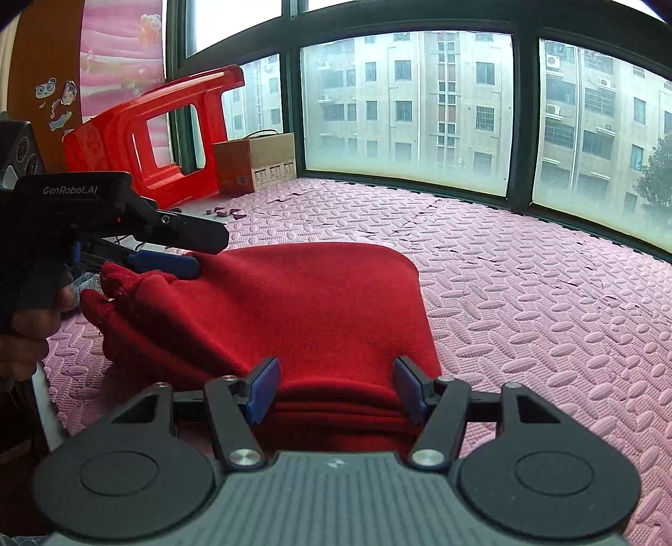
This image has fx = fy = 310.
What's the camera's distance to the spot at pixel [374, 175], in centimeters? Digits only.
Answer: 76.1
How far does the brown cardboard box lie from the point of view of this shot, in centimeters? Digits only.
Answer: 70.1
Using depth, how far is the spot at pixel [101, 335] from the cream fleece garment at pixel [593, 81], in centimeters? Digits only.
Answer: not visible
Tell me the distance between the camera and the red plastic stool. Report lengths in centimeters. Digits only.
Answer: 81.5
how far away is the spot at pixel [282, 462] from the camera in this shot
Report lengths in centimeters. Digits only.
Answer: 5.5
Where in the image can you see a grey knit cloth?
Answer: not found
Looking at this photo, what's the depth of the red knit garment at pixel [303, 311], in centimeters? Digits only.
Answer: 17.0
Find a pink foam mat. Give the pixel, then the depth in centimeters.
Answer: [525, 294], 28.4 cm
